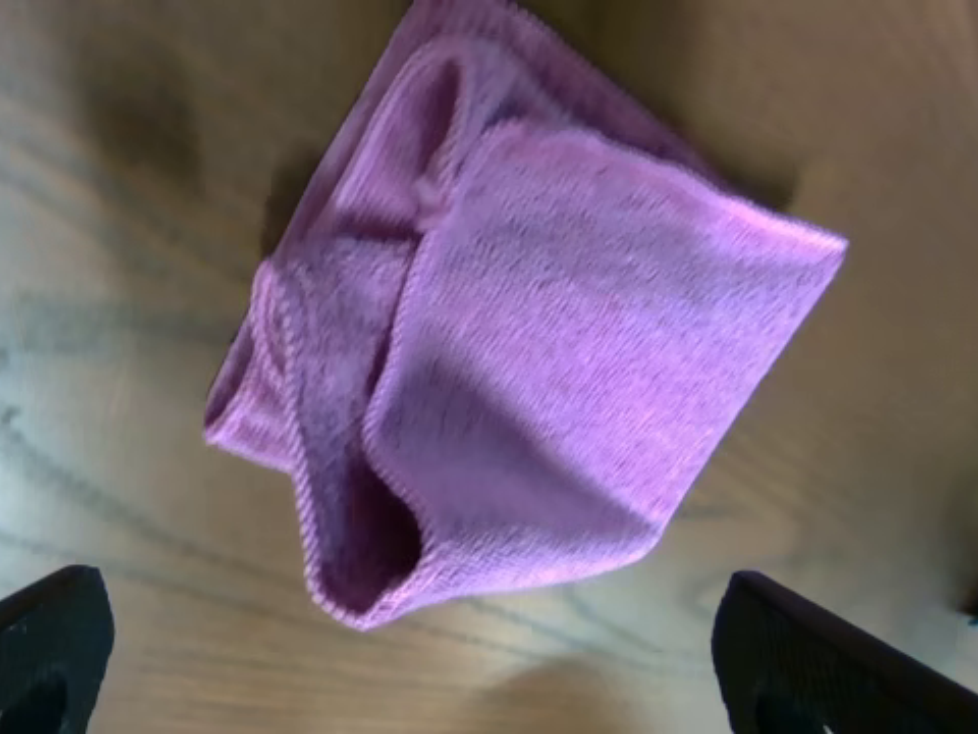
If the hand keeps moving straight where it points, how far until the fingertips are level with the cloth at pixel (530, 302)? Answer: 3.4 in
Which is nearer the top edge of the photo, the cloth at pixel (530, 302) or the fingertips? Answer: the cloth at pixel (530, 302)
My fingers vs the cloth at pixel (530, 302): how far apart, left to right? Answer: right 1.3 in
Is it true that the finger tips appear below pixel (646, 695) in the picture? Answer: no
